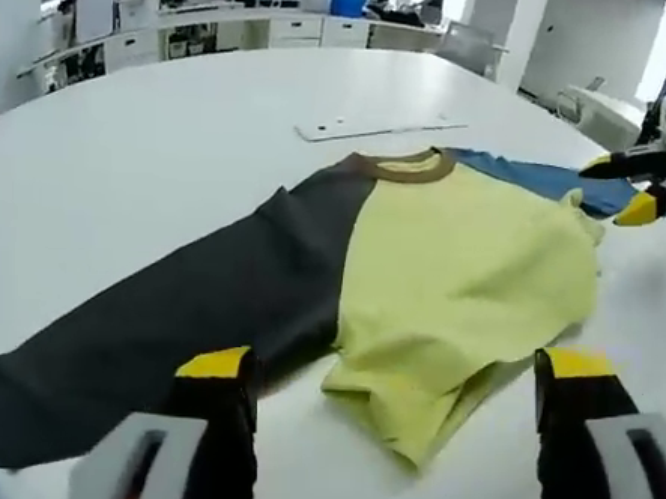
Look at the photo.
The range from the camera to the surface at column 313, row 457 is 14cm.
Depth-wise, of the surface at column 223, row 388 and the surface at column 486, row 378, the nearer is the surface at column 223, row 388.
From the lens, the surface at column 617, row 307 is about 21cm away.
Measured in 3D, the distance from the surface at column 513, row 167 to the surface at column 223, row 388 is 43cm.
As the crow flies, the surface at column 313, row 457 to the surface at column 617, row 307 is 29cm.
